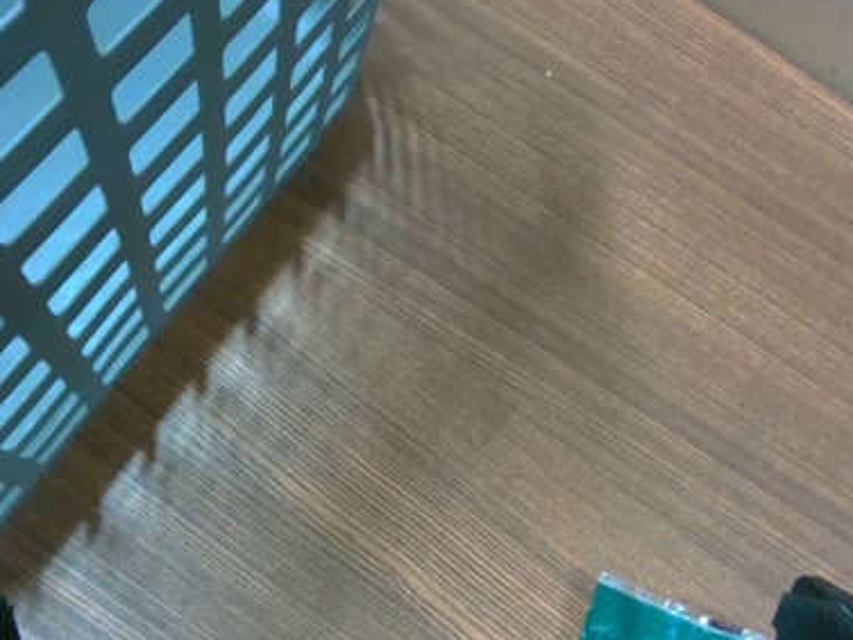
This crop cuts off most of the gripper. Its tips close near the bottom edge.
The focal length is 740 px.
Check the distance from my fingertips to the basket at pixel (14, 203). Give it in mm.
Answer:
Around 115 millimeters.
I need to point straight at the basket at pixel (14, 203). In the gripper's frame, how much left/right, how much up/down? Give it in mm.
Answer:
Left by 78 millimeters, up by 36 millimeters.
